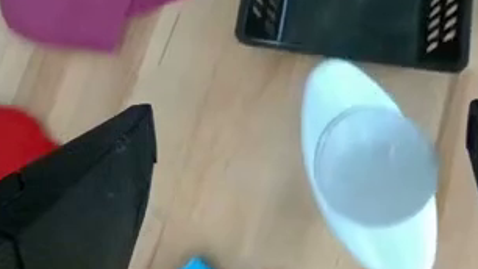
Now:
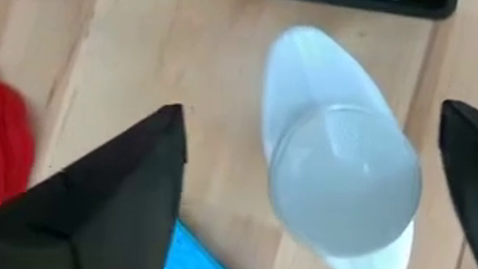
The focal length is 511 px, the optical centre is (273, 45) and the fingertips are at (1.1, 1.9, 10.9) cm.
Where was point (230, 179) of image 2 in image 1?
[262, 233]
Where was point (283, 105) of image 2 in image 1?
[319, 122]
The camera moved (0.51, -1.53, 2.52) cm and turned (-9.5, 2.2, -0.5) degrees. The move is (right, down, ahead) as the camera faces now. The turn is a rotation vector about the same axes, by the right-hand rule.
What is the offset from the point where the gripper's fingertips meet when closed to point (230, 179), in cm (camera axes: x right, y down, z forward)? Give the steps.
Match in image 1: (262, 233)
Lens distortion: small
Corrected for the turn = (262, 233) rotated by (9.5, -2.2, 0.5) degrees = (242, 142)
Disparity in y = 142 - 179 = -37 px
Pixels from centre = 142 - 45 = 97 px
Depth = (focal length × move down - pixels from centre × move ahead) / disparity = (511 × (-1.53) - 97 × 2.52) / (-37) = (-781.83 - 244.44) / (-37) = -1026.27 / (-37) = 27.7 cm
Right of the camera = (x - centre x) × depth / focal length = (230 - 273) × 27.7 / 511 = -2.3 cm
Down from the camera = (y - centre y) × depth / focal length = (179 - 45) × 27.7 / 511 = 7.3 cm
Offset = (right, down, depth) - fingertips = (-2.3, 7.3, 27.7) - (1.1, 1.9, 10.9) = (-3.4, 5.4, 16.8) cm
Between the fingers? no
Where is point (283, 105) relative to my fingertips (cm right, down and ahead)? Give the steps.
Match in image 1: (319, 122)
Lens distortion: small
Corrected for the turn = (319, 122) rotated by (9.5, -2.2, 0.5) degrees = (299, 37)
Disparity in y = 37 - 105 = -68 px
Pixels from centre = 37 - 45 = -8 px
Depth = (focal length × move down - pixels from centre × move ahead) / disparity = (511 × (-1.53) - (-8) × 2.52) / (-68) = (-781.83 - (-20.16)) / (-68) = -761.67 / (-68) = 11.2 cm
Right of the camera = (x - centre x) × depth / focal length = (283 - 273) × 11.2 / 511 = 0.2 cm
Down from the camera = (y - centre y) × depth / focal length = (105 - 45) × 11.2 / 511 = 1.3 cm
Offset = (right, down, depth) - fingertips = (0.2, 1.3, 11.2) - (1.1, 1.9, 10.9) = (-0.9, -0.6, 0.3) cm
Between the fingers? yes
